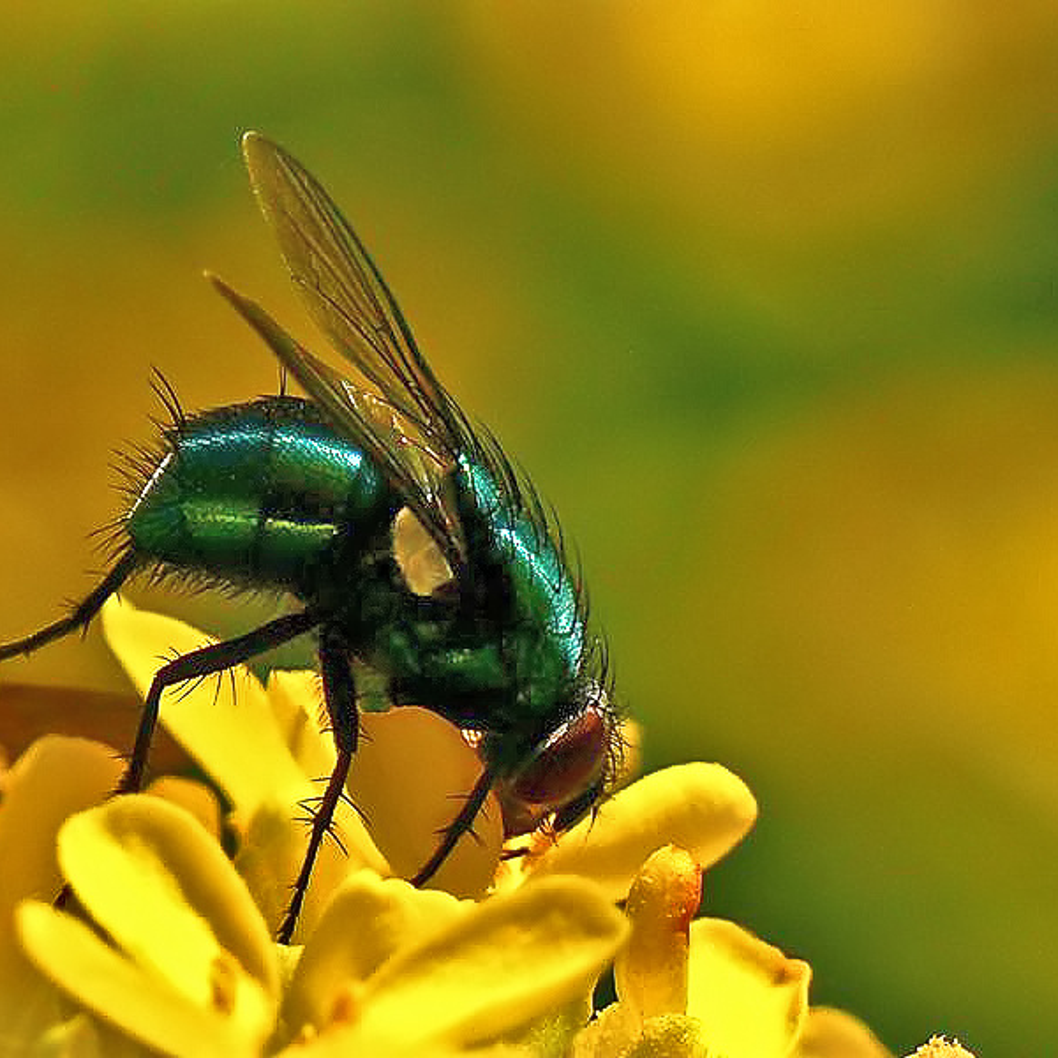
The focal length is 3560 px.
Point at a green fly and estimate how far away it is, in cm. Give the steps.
Position in the image: (371, 542)
Edges: (244, 140), (547, 824)
Apparent span = sqrt((547 - 244)^2 + (824 - 140)^2) = 748 px
Real span ≈ 1.1 cm
Distance from the camera = focal length * real span / apparent span = 3560 * 1.1 / 748 = 5.2 cm
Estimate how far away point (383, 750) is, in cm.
4.9
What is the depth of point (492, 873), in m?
0.047
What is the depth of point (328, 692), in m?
0.050
